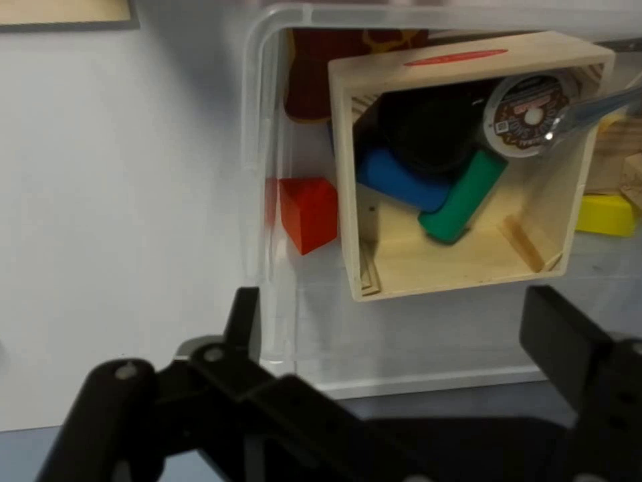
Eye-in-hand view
Say the depth of the spot at pixel 283,339. Measure in inches.
I'd estimate 17.7 inches.
Please determine how far apart the wooden box near 460,257 and the spot at pixel 393,158 are. Measure in inches.
About 3.8 inches apart.
The wooden box near 460,257 is how far from the camera? Measure in inches.
It's roughly 13.5 inches from the lens.
The metal spoon near 600,110 is how far from the camera? Measure in inches.
The camera is 10.1 inches from the metal spoon near 600,110.
